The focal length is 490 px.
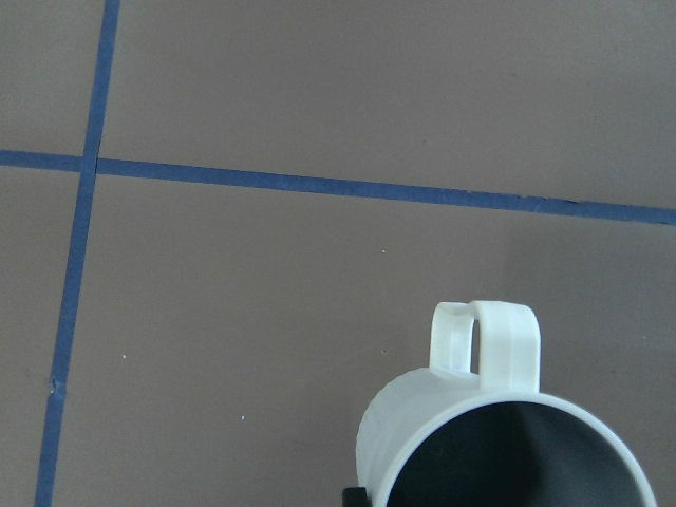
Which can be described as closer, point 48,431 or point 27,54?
point 48,431

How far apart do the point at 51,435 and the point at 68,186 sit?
0.490ft

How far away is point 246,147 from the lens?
0.305m

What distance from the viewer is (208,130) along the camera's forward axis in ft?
1.005

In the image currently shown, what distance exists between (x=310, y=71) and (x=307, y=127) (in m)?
0.037

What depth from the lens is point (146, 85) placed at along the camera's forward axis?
1.014 ft

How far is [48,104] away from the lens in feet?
1.008

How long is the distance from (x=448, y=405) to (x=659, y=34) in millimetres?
293

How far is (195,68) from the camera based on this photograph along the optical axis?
1.018 ft

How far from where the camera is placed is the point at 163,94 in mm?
308

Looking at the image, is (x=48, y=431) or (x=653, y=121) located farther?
(x=653, y=121)

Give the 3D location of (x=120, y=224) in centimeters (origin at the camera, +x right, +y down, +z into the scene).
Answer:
(-13.3, -2.0, 30.0)

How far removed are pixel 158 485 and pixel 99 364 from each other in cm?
7.8

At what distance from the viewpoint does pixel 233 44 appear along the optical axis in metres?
0.312

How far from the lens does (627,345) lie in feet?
0.968

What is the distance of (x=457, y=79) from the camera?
1.019ft

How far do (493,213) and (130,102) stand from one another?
237 millimetres

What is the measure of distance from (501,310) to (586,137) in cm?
16.5

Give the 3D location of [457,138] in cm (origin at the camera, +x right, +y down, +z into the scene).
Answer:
(7.4, -7.3, 30.7)

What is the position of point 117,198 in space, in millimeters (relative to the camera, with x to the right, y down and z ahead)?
(-136, -36, 302)

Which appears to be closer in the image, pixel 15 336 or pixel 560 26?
pixel 15 336
